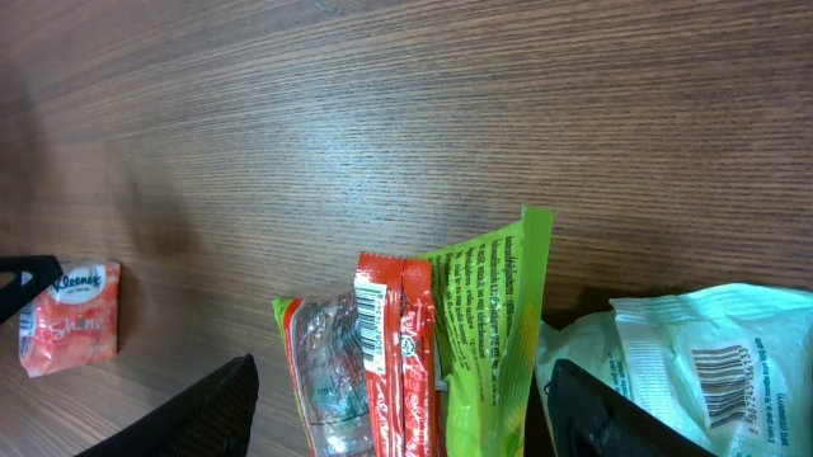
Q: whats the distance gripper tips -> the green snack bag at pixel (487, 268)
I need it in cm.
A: 4.8
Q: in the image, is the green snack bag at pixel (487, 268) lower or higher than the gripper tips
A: Higher.
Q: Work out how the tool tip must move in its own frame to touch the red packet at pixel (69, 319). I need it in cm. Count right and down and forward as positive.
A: -22.7, 10.1, 15.3
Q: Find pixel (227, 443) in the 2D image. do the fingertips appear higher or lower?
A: Higher.
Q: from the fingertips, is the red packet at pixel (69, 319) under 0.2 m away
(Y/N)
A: N.
